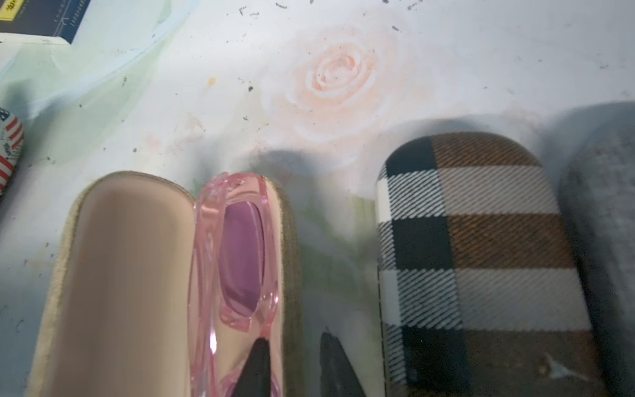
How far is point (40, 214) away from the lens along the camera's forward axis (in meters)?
0.203

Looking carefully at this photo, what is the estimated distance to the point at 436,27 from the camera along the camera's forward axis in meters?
0.163

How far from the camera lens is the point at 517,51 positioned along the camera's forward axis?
0.493ft

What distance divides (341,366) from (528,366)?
2.18 inches

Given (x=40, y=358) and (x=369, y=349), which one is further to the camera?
(x=369, y=349)

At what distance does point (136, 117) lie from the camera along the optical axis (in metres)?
0.202

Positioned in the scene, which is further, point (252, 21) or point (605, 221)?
point (252, 21)

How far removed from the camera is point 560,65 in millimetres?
145

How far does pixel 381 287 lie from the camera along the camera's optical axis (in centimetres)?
11.1

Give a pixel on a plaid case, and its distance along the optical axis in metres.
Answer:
(476,274), 0.098 metres

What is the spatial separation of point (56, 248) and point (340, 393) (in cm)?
23.1

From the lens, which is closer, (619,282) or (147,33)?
(619,282)

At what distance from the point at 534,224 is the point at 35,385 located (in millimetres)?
159

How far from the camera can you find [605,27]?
14.4cm

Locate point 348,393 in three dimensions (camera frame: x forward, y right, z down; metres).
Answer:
(0.073, 0.007, 0.044)

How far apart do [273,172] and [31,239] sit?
20.3 centimetres

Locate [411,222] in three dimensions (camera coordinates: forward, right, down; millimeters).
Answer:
(106, 33, 8)

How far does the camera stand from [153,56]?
0.695ft
